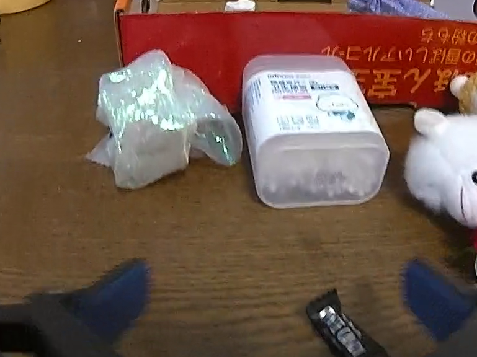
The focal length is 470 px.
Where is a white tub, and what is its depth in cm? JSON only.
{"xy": [312, 132], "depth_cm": 21.1}
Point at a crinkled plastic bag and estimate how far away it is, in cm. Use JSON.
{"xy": [157, 126], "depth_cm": 20.6}
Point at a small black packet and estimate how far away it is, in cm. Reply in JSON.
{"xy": [346, 336], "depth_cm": 16.5}
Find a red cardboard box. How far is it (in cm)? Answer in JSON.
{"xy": [343, 45], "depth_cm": 26.8}
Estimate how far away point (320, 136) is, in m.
0.212
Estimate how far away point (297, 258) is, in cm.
20.4
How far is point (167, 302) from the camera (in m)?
0.179
